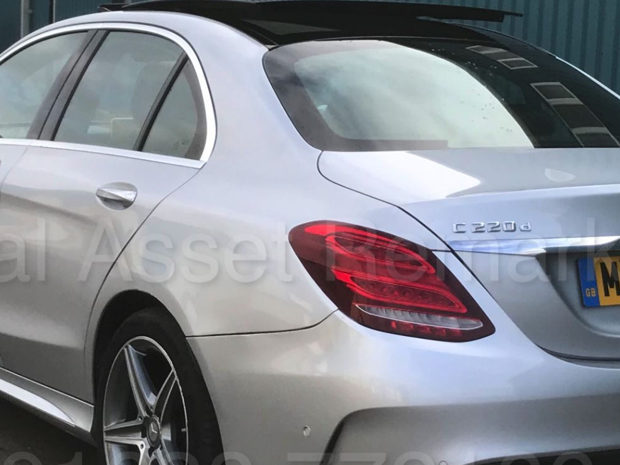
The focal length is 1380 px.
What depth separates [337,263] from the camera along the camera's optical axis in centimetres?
317

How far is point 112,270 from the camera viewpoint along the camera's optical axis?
3863mm

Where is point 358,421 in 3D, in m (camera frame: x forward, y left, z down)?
(3.09, -0.11, 0.42)

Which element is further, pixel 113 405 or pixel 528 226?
pixel 113 405

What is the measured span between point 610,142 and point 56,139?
5.80 ft

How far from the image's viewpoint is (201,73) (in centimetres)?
398

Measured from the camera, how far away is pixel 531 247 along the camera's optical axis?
3.14 m

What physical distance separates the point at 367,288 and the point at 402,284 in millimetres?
82

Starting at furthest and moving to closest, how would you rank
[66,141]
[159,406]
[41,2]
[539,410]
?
[41,2] > [66,141] > [159,406] > [539,410]

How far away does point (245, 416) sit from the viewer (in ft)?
11.0

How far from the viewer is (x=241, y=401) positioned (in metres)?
3.34

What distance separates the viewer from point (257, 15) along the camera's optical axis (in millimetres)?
4229

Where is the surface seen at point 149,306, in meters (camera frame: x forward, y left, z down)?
(3.76, 0.44, 0.20)

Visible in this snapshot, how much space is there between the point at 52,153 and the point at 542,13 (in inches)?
310

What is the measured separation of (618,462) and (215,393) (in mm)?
983

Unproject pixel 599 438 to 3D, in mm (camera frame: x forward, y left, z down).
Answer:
(3132, -655, 466)

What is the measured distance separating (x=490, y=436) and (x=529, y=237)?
459mm

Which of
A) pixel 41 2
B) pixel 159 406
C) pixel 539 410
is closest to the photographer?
pixel 539 410

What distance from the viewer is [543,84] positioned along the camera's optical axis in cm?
414

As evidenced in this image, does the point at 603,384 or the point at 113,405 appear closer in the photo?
the point at 603,384

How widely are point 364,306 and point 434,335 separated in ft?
0.56

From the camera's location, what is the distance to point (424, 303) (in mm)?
3095
